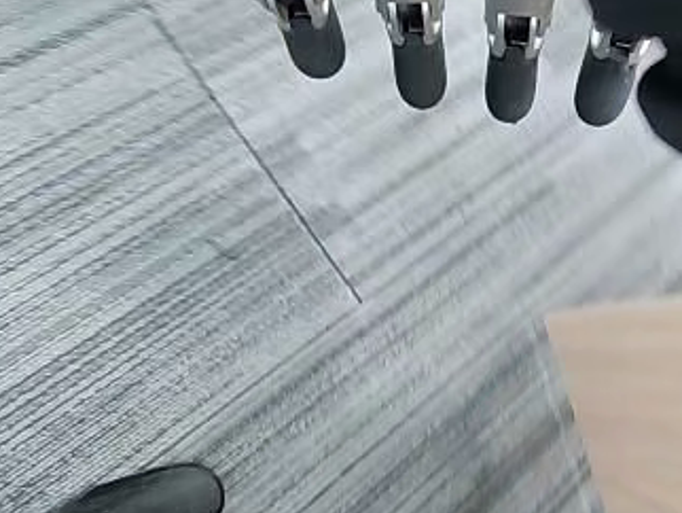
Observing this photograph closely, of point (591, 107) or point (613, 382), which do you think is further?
point (613, 382)

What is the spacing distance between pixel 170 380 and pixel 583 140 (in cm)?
51.8

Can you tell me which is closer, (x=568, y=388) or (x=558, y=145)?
(x=568, y=388)

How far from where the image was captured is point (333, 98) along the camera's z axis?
675 mm

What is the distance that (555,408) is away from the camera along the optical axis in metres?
0.688

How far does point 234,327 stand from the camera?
61.3 centimetres

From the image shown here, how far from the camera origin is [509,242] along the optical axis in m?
0.704

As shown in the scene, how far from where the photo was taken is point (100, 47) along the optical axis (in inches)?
24.49

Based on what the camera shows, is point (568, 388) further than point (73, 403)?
Yes

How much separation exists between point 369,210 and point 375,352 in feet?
0.462

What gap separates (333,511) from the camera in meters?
0.611

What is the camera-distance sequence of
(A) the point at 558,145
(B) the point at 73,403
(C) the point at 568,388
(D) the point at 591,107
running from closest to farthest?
1. (D) the point at 591,107
2. (B) the point at 73,403
3. (C) the point at 568,388
4. (A) the point at 558,145

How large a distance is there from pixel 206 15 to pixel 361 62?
149mm

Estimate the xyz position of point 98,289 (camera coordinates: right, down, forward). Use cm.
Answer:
(-19.3, 2.7, 58.9)

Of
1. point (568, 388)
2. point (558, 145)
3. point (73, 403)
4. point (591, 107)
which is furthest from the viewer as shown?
point (558, 145)

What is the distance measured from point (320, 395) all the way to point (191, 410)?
0.362ft

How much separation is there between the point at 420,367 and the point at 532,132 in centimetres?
30.1

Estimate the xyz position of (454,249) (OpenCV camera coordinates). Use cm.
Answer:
(12.0, -0.8, 68.5)

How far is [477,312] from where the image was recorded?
2.237 feet

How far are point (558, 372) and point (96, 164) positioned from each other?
49.0 centimetres

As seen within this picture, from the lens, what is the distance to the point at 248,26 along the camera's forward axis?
66.3 centimetres

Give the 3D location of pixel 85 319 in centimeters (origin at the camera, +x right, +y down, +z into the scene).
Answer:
(-20.0, 5.1, 58.3)

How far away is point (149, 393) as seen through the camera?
588 millimetres
